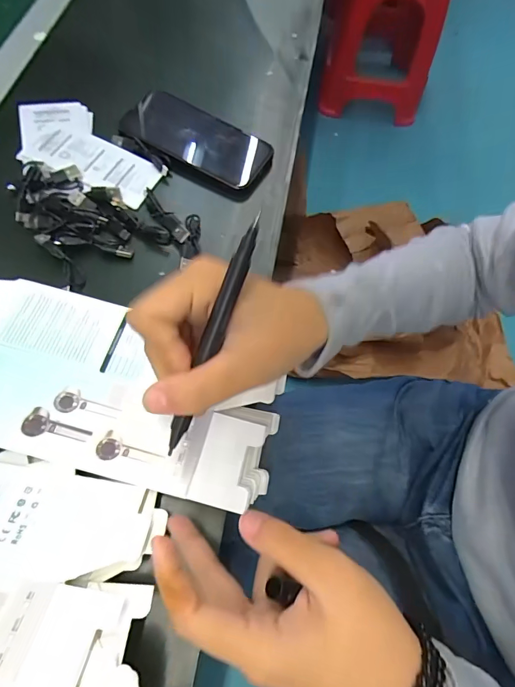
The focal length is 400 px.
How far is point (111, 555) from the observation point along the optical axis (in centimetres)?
22.5

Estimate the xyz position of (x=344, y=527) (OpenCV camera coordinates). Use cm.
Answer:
(8.6, 18.4, 40.2)

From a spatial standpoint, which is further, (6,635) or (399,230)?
(399,230)

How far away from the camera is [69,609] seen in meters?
0.208

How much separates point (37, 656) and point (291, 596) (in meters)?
0.125

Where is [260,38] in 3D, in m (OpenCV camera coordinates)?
(0.004, -0.399, 0.526)

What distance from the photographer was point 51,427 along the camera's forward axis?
10.24 inches

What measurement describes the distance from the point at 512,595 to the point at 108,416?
0.328m

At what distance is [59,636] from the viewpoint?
0.200 meters

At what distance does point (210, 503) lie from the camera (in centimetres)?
25.0

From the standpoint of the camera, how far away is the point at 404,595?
36.0 cm

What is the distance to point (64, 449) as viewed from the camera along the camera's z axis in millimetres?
255

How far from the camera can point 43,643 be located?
7.76 inches

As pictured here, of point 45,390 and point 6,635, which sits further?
point 45,390

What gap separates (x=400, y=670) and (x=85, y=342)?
260 millimetres

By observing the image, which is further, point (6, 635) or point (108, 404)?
point (108, 404)

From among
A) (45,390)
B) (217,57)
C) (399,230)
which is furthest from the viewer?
(399,230)

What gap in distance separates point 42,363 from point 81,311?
46 mm

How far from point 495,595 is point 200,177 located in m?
0.445

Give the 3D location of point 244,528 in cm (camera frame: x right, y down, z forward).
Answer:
(-0.7, 9.9, 21.4)

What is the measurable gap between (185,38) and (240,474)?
2.024 ft

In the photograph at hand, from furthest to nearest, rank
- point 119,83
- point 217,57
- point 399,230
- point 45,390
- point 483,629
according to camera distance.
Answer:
point 399,230 > point 119,83 > point 217,57 > point 483,629 > point 45,390

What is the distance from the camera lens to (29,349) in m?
0.280
